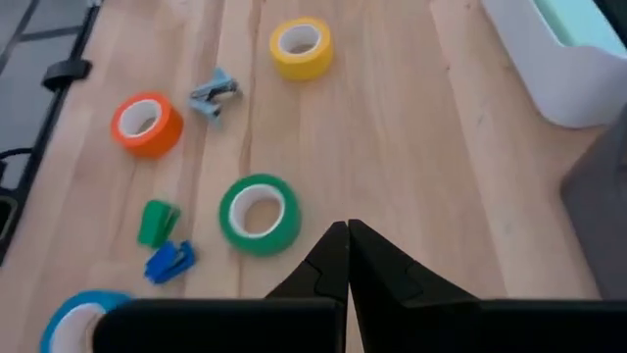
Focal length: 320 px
The small green stapler at <157, 221> is fixed in place; which horizontal direction should the yellow roll at <300, 46> be shifted to reach it?
[A] left
[B] right
A
in this photo, which way does the yellow roll at <300, 46> have to slide to end up at the small blue stapler at <168, 260>: right or left?
[A] left
[B] right
A
Does the small green stapler at <157, 221> measure wider than 38 millimeters?
[A] No
[B] Yes
A
What horizontal direction, left or right, takes the small green stapler at <157, 221> to the green roll at <259, 213> in this picture?
[A] right
[B] left
A
